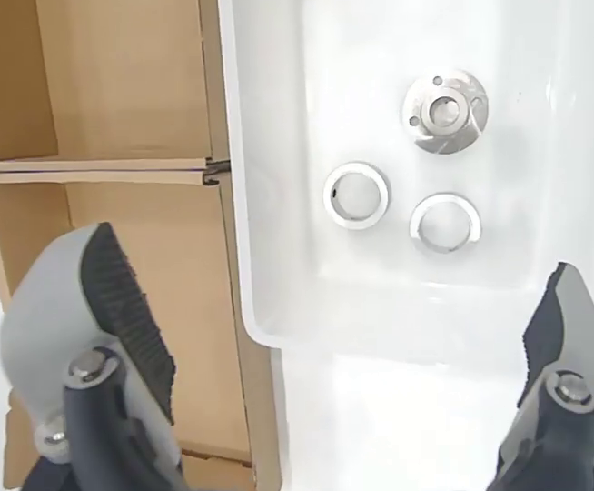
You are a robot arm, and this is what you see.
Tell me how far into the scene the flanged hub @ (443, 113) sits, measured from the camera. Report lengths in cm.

27.9cm

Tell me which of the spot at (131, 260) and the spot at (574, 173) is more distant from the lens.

the spot at (131, 260)

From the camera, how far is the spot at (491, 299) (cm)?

31.1cm

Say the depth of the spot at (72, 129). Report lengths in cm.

41.3cm

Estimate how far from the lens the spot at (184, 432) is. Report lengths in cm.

45.6cm

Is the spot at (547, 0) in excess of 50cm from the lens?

no

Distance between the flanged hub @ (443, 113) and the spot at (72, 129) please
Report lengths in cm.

33.3cm

